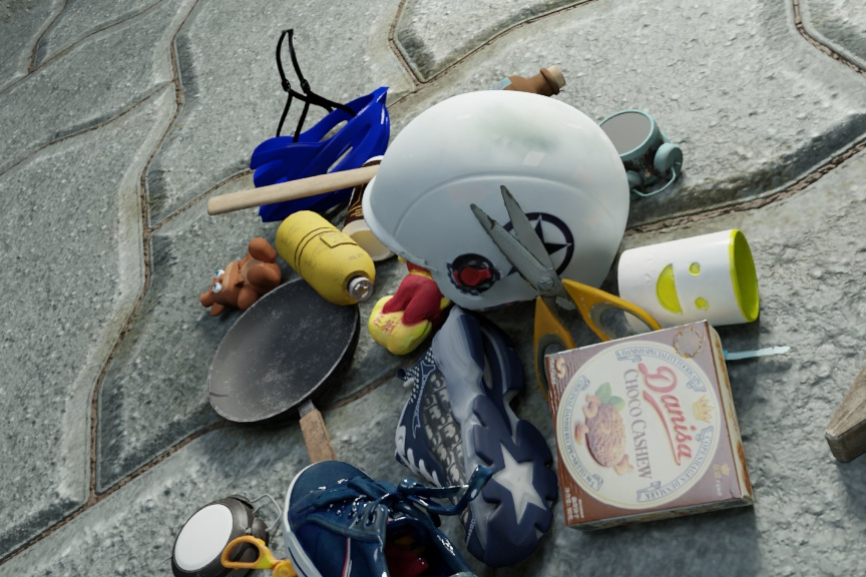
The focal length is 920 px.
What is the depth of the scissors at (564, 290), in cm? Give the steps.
Edges: (504, 186), (602, 341)
Real size across the view: about 16.4 cm
Apparent size = sqrt((602 - 504)^2 + (341 - 186)^2) = 183 px
Depth = focal length * real size / apparent size = 920 * 16.4 / 183 = 82.4 cm
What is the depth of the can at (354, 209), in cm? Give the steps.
Edges: (368, 159), (381, 262)
Real size across the view: about 12.8 cm
Apparent size = sqrt((381 - 368)^2 + (262 - 159)^2) = 104 px
Depth = focal length * real size / apparent size = 920 * 12.8 / 104 = 113.2 cm
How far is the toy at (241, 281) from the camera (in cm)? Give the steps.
Edges: (209, 313), (275, 250)
Real size across the view: about 11.8 cm
Apparent size = sqrt((275 - 209)^2 + (313 - 250)^2) = 91 px
Depth = focal length * real size / apparent size = 920 * 11.8 / 91 = 119.3 cm
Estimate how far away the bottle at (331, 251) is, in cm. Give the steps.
Edges: (285, 218), (369, 297)
Real size across the view: about 13.2 cm
Apparent size = sqrt((369 - 285)^2 + (297 - 218)^2) = 115 px
Depth = focal length * real size / apparent size = 920 * 13.2 / 115 = 105.6 cm
